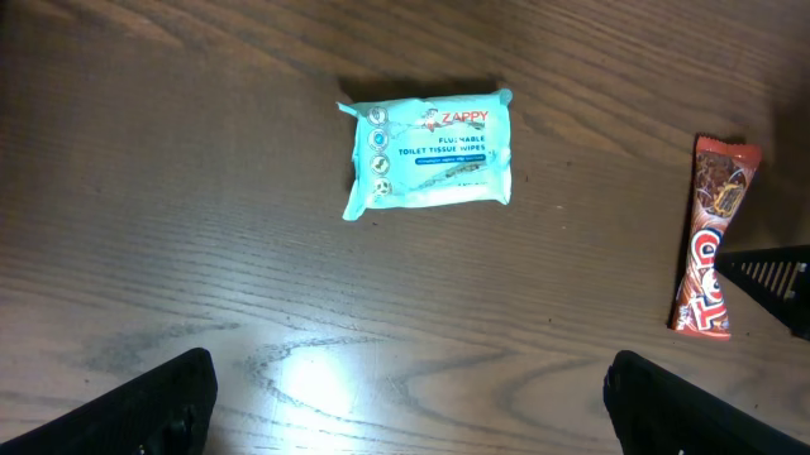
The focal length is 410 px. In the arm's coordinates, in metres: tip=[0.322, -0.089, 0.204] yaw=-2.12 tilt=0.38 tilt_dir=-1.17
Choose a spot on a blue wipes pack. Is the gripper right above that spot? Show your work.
Blue wipes pack: at (432, 157)
Spot straight below the gripper: (338, 231)
Gap right in the image ~ 0.060 m
Gap up in the image ~ 0.055 m
Image right, in the arm's axes = (cos(yaw), sin(yaw)) = (cos(-2.12), sin(-2.12)) = (-0.522, -0.853)
Image up, in the arm's axes = (-sin(yaw), cos(yaw)) = (0.853, -0.522)
Move = gap right * image right + gap up * image up = 0.060 * (-0.522, -0.853) + 0.055 * (0.853, -0.522) = (0.016, -0.080) m
Target = tip + move = (0.322, -0.089) + (0.016, -0.080) = (0.338, -0.169) m
Length of the move = sqrt(0.016**2 + (-0.080)**2) = 0.082 m
Lined up (within 0.02 m)? 0.082 >= 0.02, so no
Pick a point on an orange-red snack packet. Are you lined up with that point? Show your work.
Orange-red snack packet: at (727, 163)
Spot straight below the gripper: (338, 231)
Gap right in the image ~ 0.344 m
Gap up in the image ~ 0.055 m
Image right, in the arm's axes = (cos(yaw), sin(yaw)) = (cos(-2.12), sin(-2.12)) = (-0.522, -0.853)
Image up, in the arm's axes = (-sin(yaw), cos(yaw)) = (0.853, -0.522)
Move = gap right * image right + gap up * image up = 0.344 * (-0.522, -0.853) + 0.055 * (0.853, -0.522) = (-0.133, -0.322) m
Target = tip + move = (0.322, -0.089) + (-0.133, -0.322) = (0.189, -0.411) m
Length of the move = sqrt((-0.133)**2 + (-0.322)**2) = 0.348 m
Lined up (within 0.02 m)? 0.348 >= 0.02, so no
